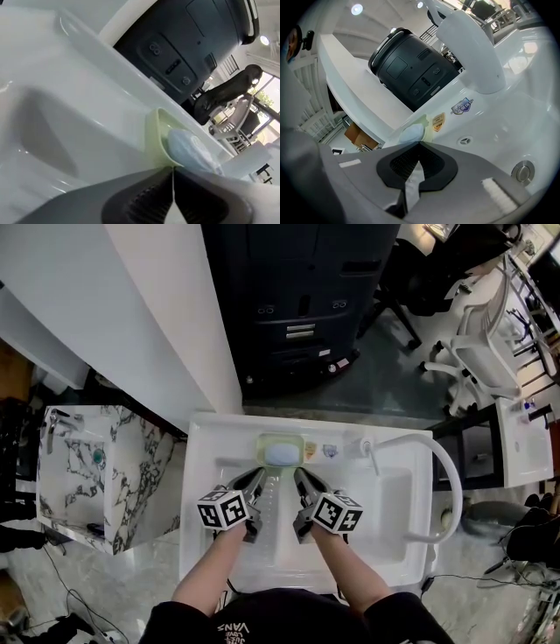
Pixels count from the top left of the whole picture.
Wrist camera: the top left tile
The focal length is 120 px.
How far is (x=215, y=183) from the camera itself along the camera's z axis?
0.066m

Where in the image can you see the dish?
(159, 132)

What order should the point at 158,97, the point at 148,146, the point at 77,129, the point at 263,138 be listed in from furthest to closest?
1. the point at 263,138
2. the point at 158,97
3. the point at 148,146
4. the point at 77,129

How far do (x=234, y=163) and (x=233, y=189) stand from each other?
0.741 feet

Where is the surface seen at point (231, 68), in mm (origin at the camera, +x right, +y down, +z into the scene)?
(4244, -2095, 4574)

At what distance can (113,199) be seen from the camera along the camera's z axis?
0.210 feet

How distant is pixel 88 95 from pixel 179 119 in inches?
5.56

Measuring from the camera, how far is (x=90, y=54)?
143 millimetres

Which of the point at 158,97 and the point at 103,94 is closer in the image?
the point at 103,94

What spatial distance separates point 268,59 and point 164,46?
6.596 meters

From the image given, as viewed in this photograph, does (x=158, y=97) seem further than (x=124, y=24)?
No

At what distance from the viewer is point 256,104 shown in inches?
150.97

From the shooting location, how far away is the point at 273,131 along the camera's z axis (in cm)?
288.2

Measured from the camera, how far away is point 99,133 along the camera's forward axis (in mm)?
102

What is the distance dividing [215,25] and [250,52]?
665.3 centimetres

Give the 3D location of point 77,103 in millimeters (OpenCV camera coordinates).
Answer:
(-51, -7, 99)

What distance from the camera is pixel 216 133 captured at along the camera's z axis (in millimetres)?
905

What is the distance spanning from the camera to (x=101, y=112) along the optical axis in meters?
0.110
